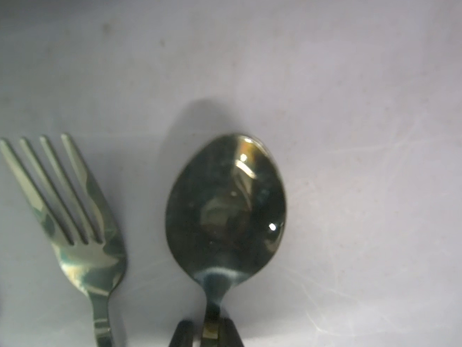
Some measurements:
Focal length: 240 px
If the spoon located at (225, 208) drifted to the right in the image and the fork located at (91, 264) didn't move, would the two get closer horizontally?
no
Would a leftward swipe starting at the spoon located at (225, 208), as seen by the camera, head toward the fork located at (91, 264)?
yes
